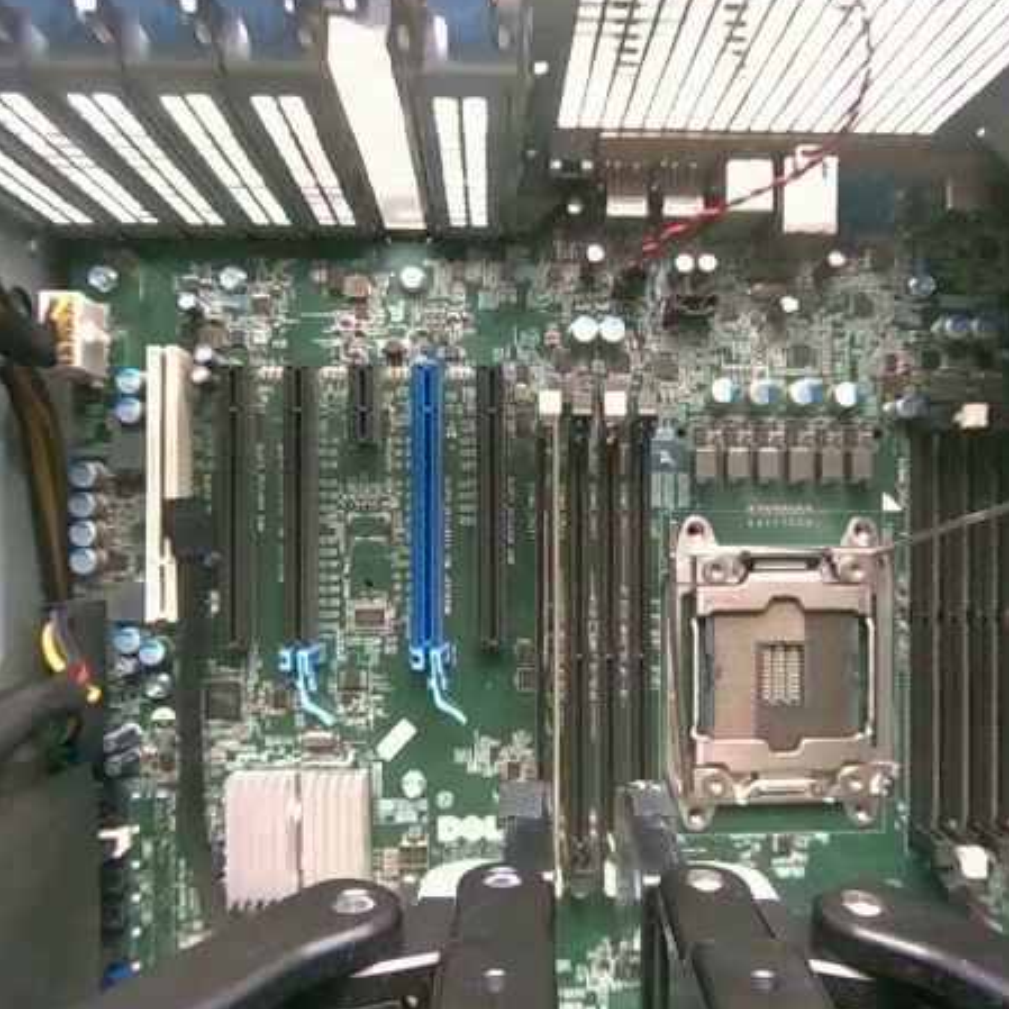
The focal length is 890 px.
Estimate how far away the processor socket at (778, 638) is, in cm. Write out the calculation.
Actual size ~ 8.3 cm
Opposite edges: (777, 548), (781, 802)
Size in pixels = sqrt((781 - 777)**2 + (802 - 548)**2) = 254 px
Distance = focal length * actual size / size in pixels = 890 * 8.3 / 254 = 29.1 cm
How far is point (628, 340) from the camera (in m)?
0.29
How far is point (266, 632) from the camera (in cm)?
28.8
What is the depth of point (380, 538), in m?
0.29
